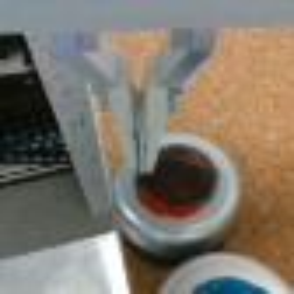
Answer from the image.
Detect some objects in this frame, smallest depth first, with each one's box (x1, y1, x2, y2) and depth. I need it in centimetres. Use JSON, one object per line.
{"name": "white round container", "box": [158, 252, 294, 294], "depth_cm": 16.1}
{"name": "white round container", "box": [112, 133, 238, 259], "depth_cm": 17.6}
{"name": "silver metal plate", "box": [0, 231, 130, 294], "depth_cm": 63.5}
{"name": "gray metal bar", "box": [28, 35, 112, 214], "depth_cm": 106.0}
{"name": "black keyboard", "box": [0, 91, 70, 164], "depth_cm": 172.6}

